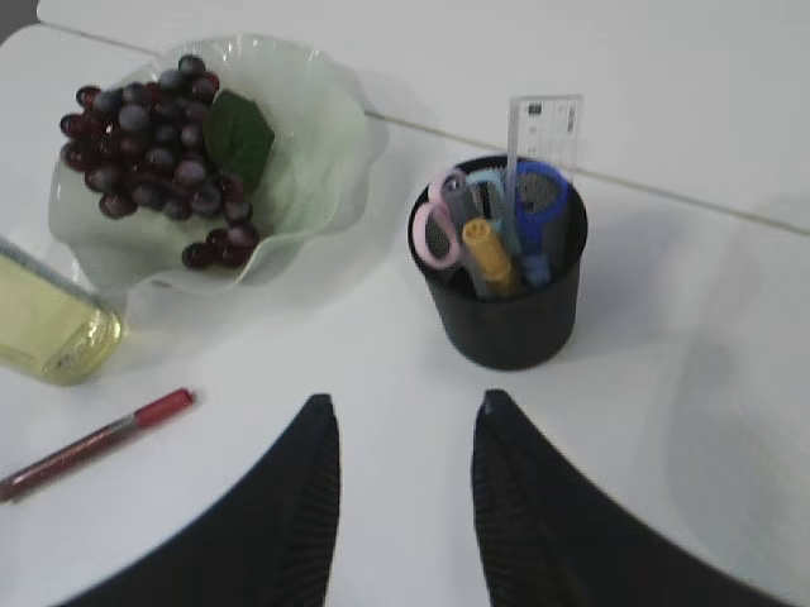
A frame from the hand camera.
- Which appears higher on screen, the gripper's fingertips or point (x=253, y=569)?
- the gripper's fingertips
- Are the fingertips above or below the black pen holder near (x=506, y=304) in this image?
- below
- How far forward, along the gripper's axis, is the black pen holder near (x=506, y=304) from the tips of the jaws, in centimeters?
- 14.0 centimeters
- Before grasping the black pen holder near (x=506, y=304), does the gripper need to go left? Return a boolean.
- false
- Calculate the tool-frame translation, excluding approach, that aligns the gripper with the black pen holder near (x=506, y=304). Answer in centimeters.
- right by 4.8 centimeters, then down by 4.8 centimeters
